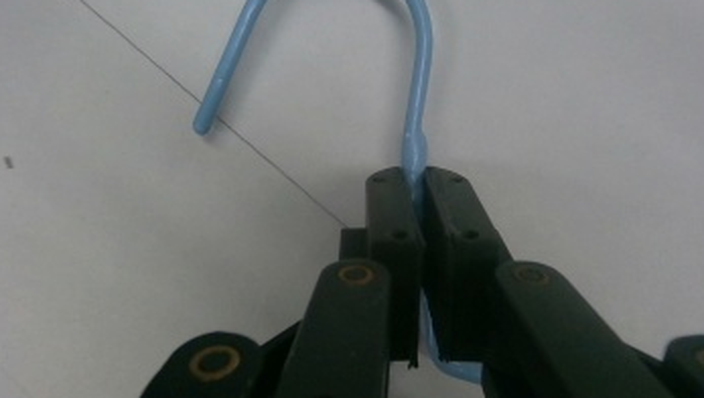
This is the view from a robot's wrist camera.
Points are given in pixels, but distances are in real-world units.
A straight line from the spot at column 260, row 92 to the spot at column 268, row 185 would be 1.0 in long.
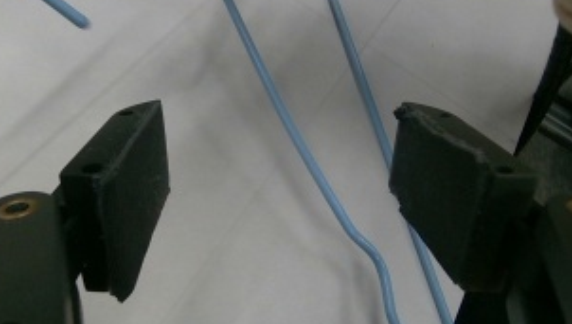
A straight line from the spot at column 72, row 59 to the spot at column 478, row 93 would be 9.3 in long.
